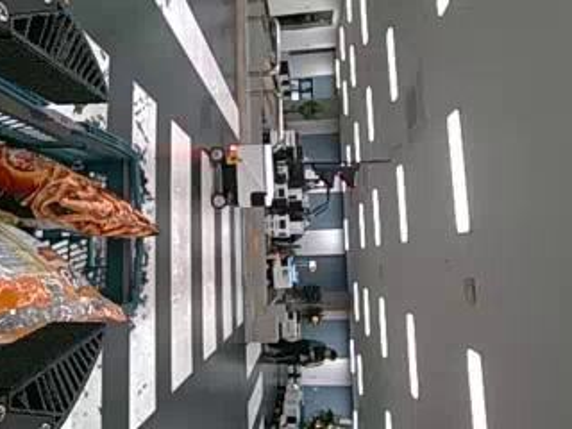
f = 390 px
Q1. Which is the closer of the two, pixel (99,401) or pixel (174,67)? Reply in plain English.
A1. Should be pixel (99,401).

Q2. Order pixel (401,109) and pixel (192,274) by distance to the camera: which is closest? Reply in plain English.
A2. Pretty sure it's pixel (192,274).

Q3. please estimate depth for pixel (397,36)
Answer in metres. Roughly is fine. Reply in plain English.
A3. Maybe 6.5 meters.

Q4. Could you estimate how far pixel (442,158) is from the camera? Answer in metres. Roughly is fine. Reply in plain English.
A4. About 4.7 meters from the camera.

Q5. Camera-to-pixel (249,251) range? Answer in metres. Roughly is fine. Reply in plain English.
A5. The depth is 7.0 meters.

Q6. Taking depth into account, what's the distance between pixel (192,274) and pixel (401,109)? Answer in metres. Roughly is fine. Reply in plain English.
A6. Close to 4.6 meters.

